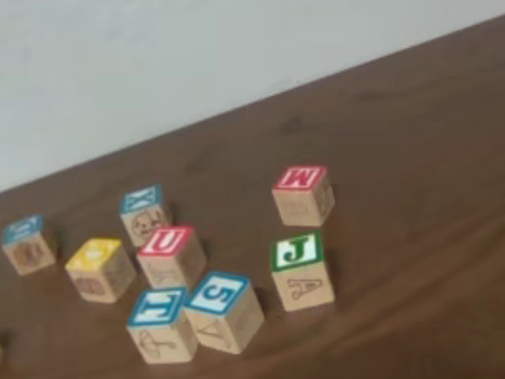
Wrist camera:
Query: Is the block @ (224,311) small enough across to fit a 70 millimeters opening? Format: JSON
Result: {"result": true}
Query: How wide must the gripper open to fit around the cube @ (301,268) (mm)? Format: JSON
Result: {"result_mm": 30}
Query: From where this photo was taken, how far away is the block @ (224,311) (mm)? Format: JSON
Result: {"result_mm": 328}
Query: Measure the block @ (224,311) to the cube @ (301,268), straight line. (Unit: mm) Format: JSON
Result: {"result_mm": 48}
Query: Report the depth value at the cube @ (301,268). (Unit: mm) Format: JSON
Result: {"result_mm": 343}
